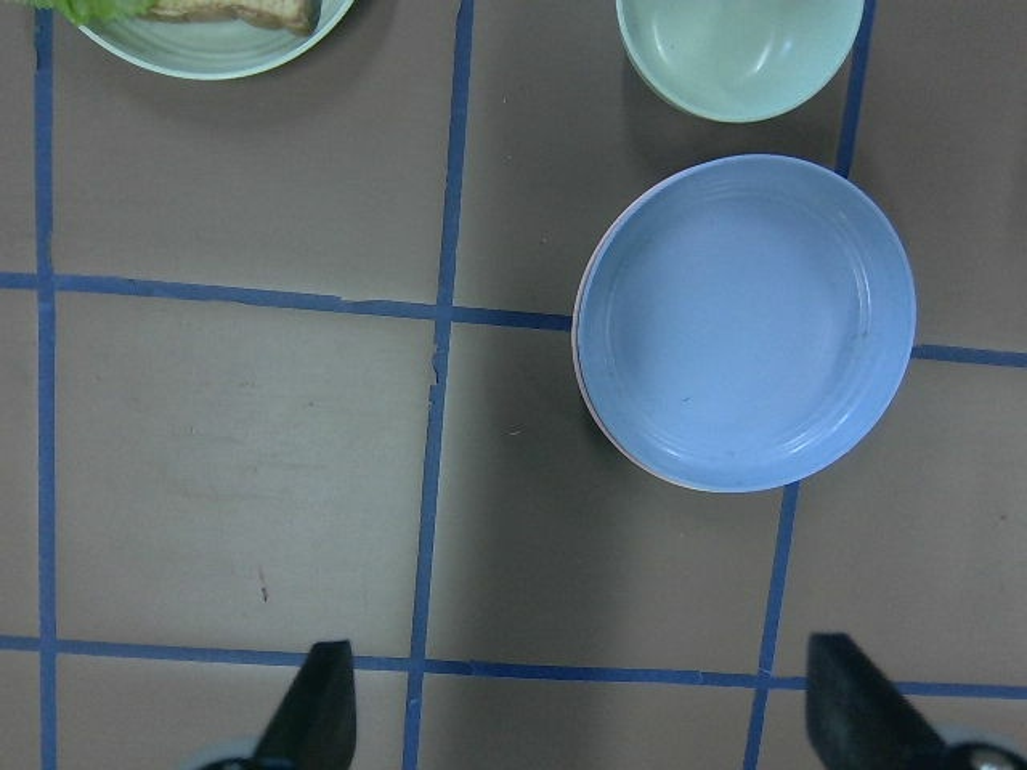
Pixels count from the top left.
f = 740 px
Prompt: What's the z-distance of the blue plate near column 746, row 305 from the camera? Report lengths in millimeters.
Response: Around 479 millimeters.

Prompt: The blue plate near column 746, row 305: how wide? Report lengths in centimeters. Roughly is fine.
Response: Around 21 centimeters.

